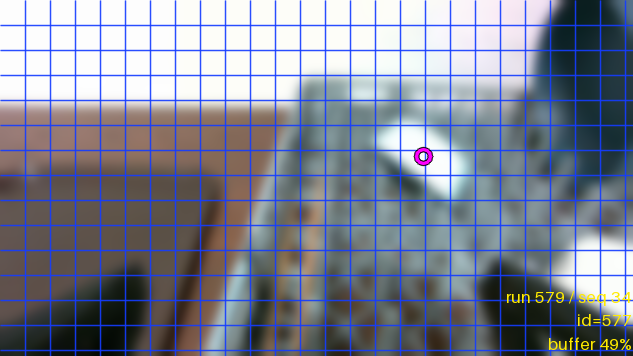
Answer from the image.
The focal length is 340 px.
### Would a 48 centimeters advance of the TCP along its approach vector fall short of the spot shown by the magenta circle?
nope

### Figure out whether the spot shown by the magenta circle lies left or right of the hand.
right

